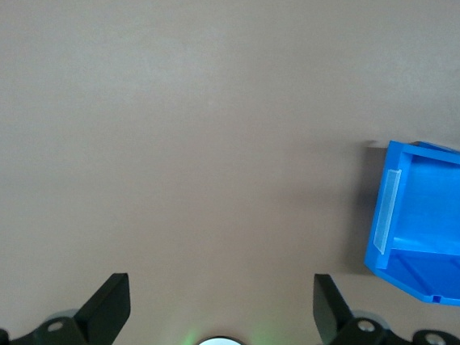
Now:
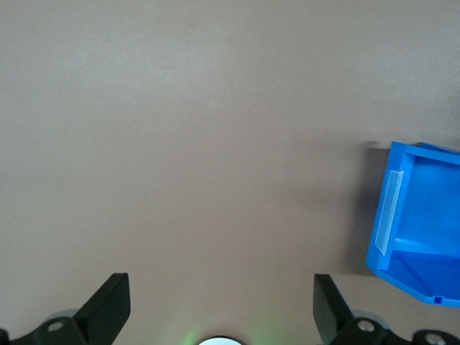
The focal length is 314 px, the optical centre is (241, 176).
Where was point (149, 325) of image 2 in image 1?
[149, 326]
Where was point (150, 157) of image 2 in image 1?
[148, 158]
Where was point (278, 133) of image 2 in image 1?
[276, 133]
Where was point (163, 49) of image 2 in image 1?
[160, 50]
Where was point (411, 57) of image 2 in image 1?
[408, 56]
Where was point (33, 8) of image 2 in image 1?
[30, 10]
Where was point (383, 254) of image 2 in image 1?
[382, 253]
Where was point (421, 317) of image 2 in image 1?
[421, 316]
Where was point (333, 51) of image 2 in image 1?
[330, 50]
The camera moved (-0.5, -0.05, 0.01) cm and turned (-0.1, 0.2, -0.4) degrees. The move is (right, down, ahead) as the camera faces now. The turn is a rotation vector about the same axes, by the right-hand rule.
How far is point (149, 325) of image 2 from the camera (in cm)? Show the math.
Same point in image 1: (149, 326)
Lens distortion: small
With the camera's turn undone = (149, 326) rotated by (0.1, -0.2, 0.4) degrees = (147, 325)
Shift in x = 147 − 149 = -2 px, too small to triangulate
Estimated depth ≈ 68.7 cm
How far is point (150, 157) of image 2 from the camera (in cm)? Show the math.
Same point in image 1: (148, 158)
Lens distortion: small
With the camera's turn undone = (148, 158) rotated by (0.1, -0.2, 0.4) degrees = (147, 157)
Shift in x = 147 − 150 = -3 px, too small to triangulate
Estimated depth ≈ 59.7 cm
